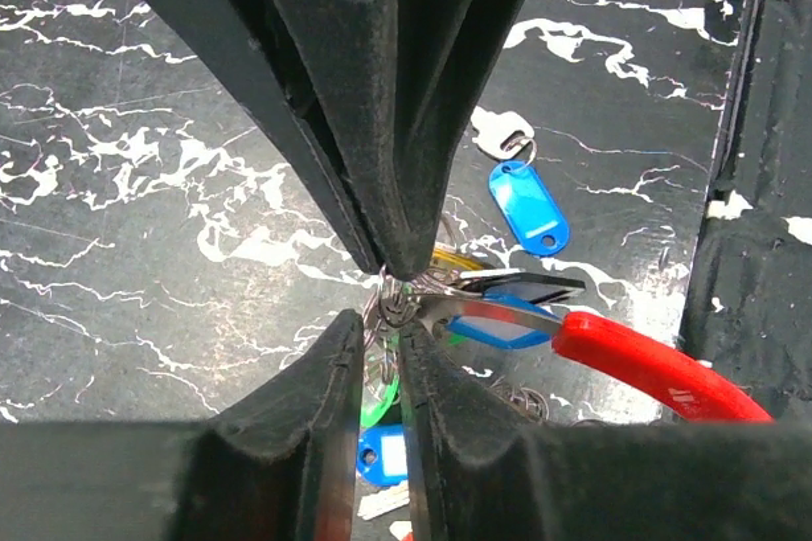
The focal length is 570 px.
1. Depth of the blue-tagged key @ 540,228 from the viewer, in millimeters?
248 millimeters
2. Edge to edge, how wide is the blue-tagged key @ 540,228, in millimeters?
22 millimeters
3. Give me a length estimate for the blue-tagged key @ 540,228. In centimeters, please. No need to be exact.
5 centimeters
